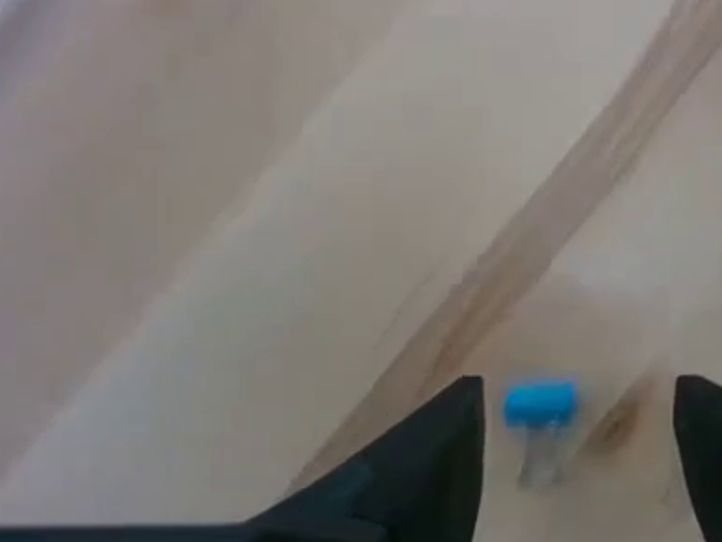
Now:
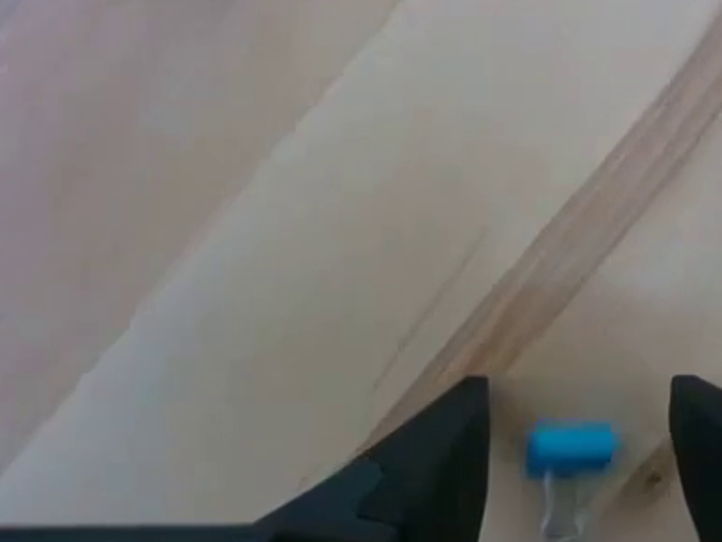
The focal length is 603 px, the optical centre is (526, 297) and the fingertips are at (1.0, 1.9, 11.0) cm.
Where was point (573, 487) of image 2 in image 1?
[548, 440]
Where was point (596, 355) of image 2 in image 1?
[558, 330]
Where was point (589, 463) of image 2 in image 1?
[559, 414]
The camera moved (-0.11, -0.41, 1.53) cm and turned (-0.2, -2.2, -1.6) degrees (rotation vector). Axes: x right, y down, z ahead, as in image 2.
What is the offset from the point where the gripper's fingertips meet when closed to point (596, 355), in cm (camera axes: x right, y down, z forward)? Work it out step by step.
Match in image 1: (558, 330)
Lens distortion: small
Corrected for the turn = (558, 330) rotated by (0.2, 2.2, 1.6) degrees = (580, 329)
Disparity in y = 329 - 355 = -26 px
Pixels from centre = 329 - 297 = 32 px
Depth = (focal length * move down - pixels from centre * move ahead) / disparity = (603 * (-0.41) - 32 * 1.53) / (-26) = (-247.23 - 48.96) / (-26) = -296.19 / (-26) = 11.4 cm
Right of the camera = (x - centre x) * depth / focal length = (596 - 526) * 11.4 / 603 = 1.3 cm
Down from the camera = (y - centre y) * depth / focal length = (355 - 297) * 11.4 / 603 = 1.1 cm
From the fingertips = (right, down, depth) - fingertips = (1.3, 1.1, 11.4) - (1.0, 1.9, 11.0) = (0.3, -0.8, 0.4) cm
Between the fingers? maybe
